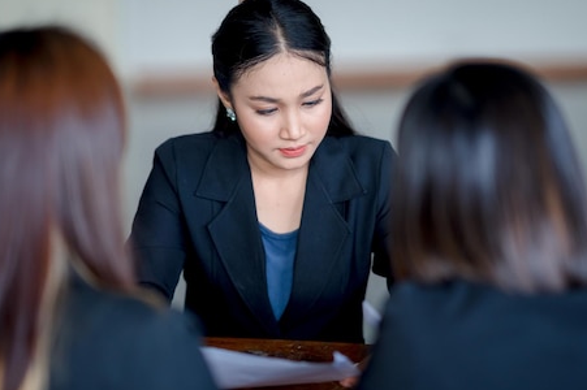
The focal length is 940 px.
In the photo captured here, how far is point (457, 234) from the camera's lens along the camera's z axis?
968mm

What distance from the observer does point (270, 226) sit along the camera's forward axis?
6.40 ft

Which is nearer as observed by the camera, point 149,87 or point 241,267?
point 241,267

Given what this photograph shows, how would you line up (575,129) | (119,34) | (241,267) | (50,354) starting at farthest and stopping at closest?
(119,34) > (575,129) > (241,267) > (50,354)

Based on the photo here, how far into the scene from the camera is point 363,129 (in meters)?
5.98

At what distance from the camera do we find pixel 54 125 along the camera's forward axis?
0.90 m

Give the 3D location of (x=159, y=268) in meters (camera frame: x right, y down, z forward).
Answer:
(-0.27, 0.15, 1.86)

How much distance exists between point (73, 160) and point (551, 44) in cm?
840

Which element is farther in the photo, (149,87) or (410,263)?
(149,87)

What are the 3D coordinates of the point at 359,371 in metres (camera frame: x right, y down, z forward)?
(0.10, 0.26, 1.39)

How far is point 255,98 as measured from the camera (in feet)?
6.11

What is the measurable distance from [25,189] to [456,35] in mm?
8099

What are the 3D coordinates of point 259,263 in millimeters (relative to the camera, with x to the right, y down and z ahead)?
(-68, 138, 1896)

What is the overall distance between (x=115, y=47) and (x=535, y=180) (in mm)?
7555

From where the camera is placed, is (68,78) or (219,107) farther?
(219,107)

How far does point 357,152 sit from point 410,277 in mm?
1010

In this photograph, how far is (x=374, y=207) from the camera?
76.4 inches

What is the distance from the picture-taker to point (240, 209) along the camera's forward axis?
1.94 meters

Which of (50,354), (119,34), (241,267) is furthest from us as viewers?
(119,34)

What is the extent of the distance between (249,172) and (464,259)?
3.43 ft

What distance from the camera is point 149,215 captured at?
6.34 ft

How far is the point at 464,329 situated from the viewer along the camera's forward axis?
915 millimetres

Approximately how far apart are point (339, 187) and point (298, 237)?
0.45 ft
